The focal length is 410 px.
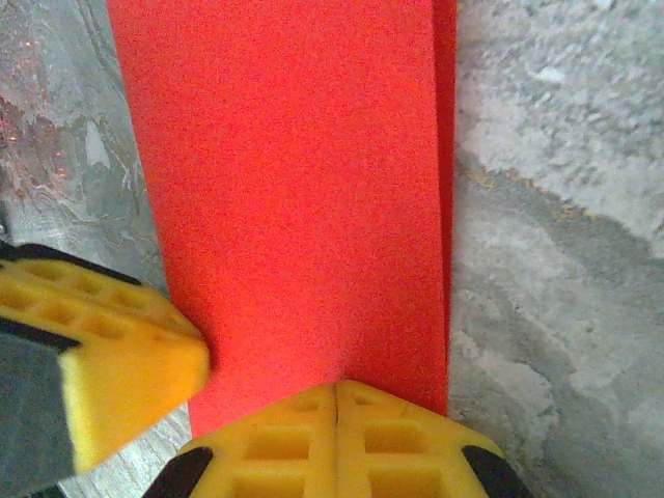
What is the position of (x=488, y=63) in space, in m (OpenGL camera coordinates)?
(0.023, 0.027, -0.059)

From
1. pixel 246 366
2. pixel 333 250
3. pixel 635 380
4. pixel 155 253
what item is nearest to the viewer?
pixel 635 380

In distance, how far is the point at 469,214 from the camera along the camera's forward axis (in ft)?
0.217

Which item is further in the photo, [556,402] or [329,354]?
[329,354]

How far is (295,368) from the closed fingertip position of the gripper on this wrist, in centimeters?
1.5

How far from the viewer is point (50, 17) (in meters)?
0.159

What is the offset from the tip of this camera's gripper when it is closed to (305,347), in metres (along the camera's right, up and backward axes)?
(-0.008, 0.012, -0.004)

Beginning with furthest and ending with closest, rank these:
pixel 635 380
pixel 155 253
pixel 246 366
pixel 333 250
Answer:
pixel 155 253 → pixel 246 366 → pixel 333 250 → pixel 635 380

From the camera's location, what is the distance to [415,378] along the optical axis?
3.11 inches

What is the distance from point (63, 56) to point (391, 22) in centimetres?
15.4

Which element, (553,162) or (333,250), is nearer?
(553,162)

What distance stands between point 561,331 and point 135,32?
0.130 metres

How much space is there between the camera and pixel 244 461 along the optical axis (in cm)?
6.1

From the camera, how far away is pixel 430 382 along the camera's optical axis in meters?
0.077

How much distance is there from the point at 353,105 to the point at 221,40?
0.041 m

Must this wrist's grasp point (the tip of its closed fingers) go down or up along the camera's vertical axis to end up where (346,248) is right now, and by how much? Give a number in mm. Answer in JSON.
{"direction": "up", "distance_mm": 36}

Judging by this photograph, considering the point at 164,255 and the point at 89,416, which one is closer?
the point at 89,416

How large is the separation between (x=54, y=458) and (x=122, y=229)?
8.3cm

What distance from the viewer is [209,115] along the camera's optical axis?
10.2 centimetres

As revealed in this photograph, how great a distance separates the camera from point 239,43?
90 mm

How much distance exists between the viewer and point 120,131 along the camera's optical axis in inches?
5.53

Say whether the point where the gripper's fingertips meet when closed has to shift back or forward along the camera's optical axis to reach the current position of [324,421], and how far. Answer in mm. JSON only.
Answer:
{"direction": "back", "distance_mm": 21}

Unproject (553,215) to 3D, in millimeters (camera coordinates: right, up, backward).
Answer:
(32, 5, -58)

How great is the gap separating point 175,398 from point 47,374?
3.4 centimetres

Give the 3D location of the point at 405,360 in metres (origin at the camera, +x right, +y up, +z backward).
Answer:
(0.014, -0.022, -0.080)

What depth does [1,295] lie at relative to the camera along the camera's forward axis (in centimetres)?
10.5

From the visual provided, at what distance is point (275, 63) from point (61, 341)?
0.081 metres
